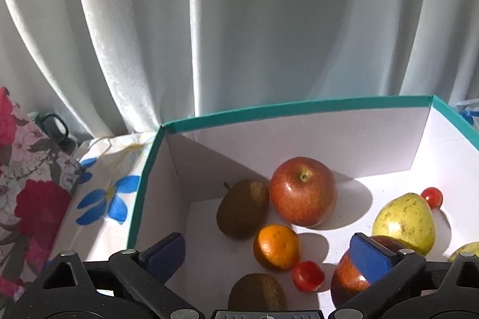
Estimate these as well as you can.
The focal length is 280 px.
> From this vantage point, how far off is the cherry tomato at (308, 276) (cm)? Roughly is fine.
21 cm
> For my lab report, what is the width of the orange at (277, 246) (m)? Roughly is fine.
0.04 m
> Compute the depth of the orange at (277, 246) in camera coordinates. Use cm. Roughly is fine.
22 cm
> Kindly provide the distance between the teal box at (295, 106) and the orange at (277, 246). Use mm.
124 mm
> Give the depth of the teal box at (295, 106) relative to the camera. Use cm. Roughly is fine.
25 cm
